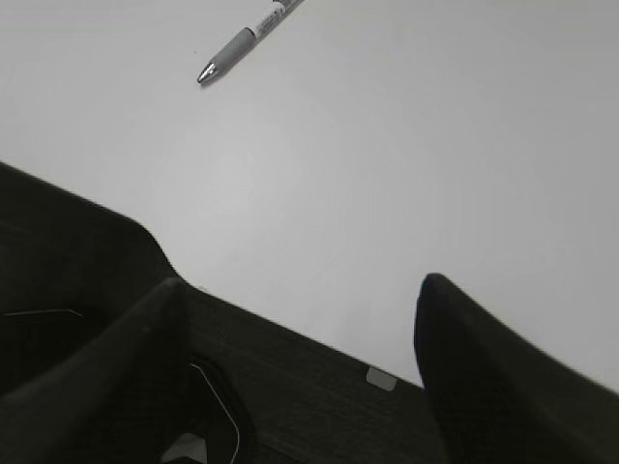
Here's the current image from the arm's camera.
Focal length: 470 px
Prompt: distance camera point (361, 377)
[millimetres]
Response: around 962 mm

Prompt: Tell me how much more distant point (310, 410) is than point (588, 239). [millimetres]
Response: around 623 mm

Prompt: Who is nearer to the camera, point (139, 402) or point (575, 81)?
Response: point (139, 402)

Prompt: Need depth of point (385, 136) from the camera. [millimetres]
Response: around 336 mm

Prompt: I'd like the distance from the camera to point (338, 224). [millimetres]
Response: around 316 mm

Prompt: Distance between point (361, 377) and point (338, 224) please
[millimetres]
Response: around 727 mm

